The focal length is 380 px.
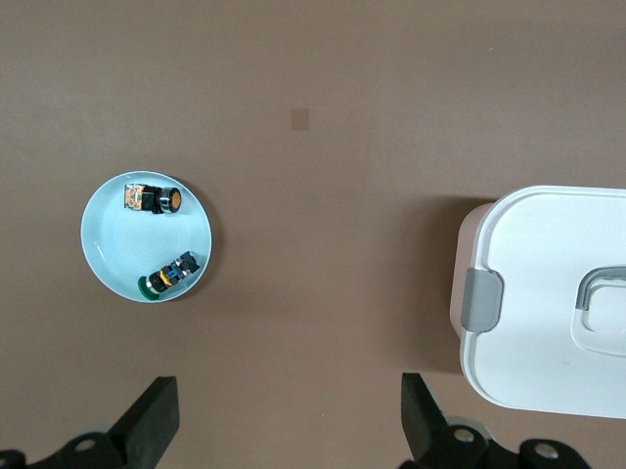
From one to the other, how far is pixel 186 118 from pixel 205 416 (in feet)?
1.450

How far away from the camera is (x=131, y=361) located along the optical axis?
0.569m

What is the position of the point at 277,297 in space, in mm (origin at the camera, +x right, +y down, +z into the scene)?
(-56, 85, 547)

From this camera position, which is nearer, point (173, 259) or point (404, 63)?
point (404, 63)

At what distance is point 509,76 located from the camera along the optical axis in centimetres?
49.4

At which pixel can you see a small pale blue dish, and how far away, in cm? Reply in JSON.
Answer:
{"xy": [112, 245], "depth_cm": 54.2}

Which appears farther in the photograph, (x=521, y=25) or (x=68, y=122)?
(x=68, y=122)

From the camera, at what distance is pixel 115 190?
0.526m

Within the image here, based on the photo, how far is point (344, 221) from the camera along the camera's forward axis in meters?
0.528

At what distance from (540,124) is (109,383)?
72.5cm

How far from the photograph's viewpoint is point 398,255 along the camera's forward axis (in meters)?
0.532

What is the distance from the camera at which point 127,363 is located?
57.0 centimetres

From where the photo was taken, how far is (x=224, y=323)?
55.6 centimetres

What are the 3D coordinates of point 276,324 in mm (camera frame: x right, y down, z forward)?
(-58, 126, 553)

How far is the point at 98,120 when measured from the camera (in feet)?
1.709

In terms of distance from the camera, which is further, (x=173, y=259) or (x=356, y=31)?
(x=173, y=259)

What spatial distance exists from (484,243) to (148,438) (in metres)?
0.341

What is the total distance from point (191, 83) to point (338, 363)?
44.6 cm

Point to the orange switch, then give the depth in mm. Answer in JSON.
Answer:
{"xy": [153, 198], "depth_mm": 503}
